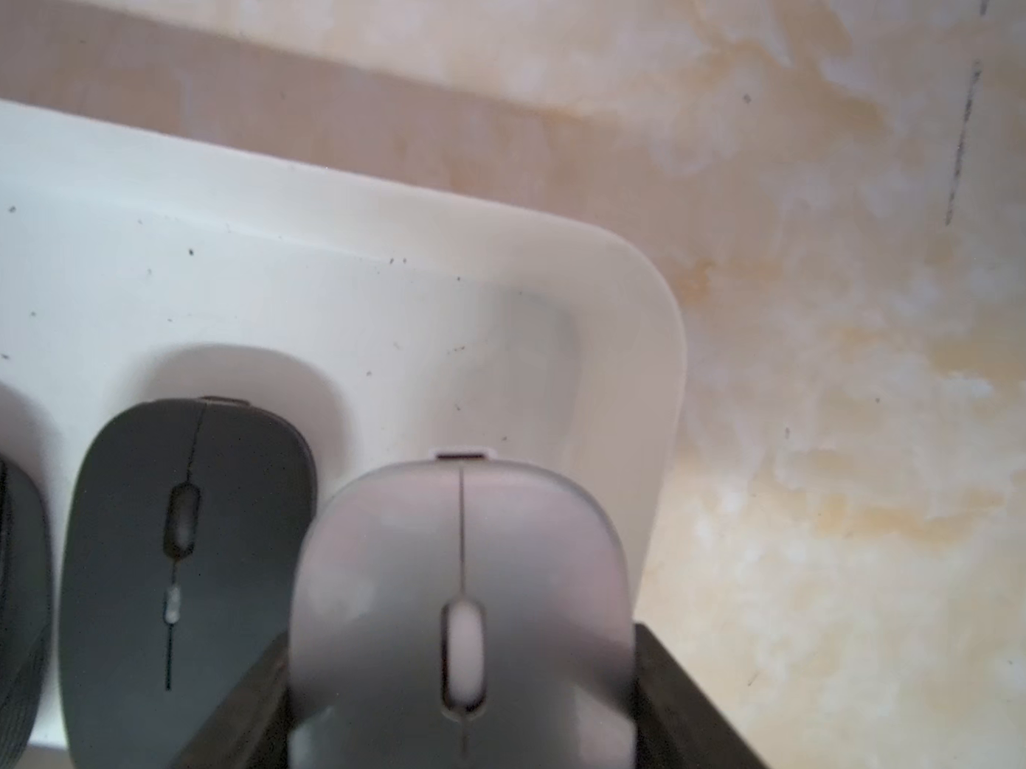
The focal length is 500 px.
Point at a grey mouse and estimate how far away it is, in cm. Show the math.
Location: (410, 663)
Endpoints: (289, 645), (633, 645)
Apparent span = 633 − 289 = 344 px
Real span ≈ 5.0 cm
Depth = focal length × real span ÷ apparent span = 500 × 5.0 ÷ 344 = 7.3 cm
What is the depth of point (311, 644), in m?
0.071
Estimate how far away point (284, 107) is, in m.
0.135
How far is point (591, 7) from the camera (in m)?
0.137
